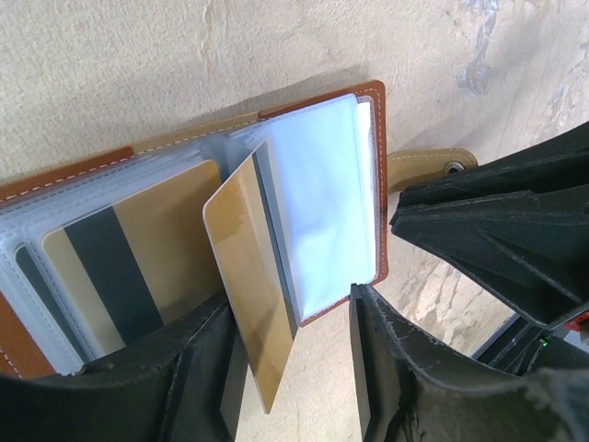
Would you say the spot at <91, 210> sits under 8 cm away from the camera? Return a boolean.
False
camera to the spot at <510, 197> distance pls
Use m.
Estimated at 0.146 m.
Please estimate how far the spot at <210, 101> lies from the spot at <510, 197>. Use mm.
About 116 mm, straight-line.
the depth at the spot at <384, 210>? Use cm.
Estimated at 20.0 cm.
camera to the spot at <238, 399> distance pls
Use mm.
Roughly 125 mm.
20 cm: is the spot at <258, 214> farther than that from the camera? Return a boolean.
False
